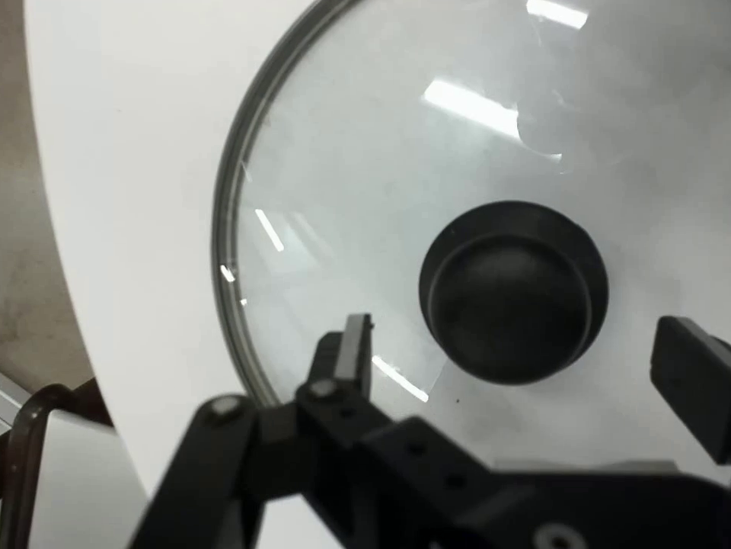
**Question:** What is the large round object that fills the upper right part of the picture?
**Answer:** A clear glass lid

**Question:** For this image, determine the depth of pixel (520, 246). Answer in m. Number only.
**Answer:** 0.162

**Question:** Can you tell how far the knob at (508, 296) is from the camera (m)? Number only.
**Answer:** 0.161

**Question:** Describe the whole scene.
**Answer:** A clear glass lid with a black knob and a thin rim lies on a white surface with a curved edge, with bright light reflections on the glass. Black gripper parts reach in from the bottom and right. At the left, past the edge of the surface, there is a brownish floor and part of something with a dark brown frame.

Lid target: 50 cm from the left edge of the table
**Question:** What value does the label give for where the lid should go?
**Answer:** 50 cm

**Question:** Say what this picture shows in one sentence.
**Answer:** A robot or hand-held gripper is positioned over a glass lid with a black knob on a white tabletop.

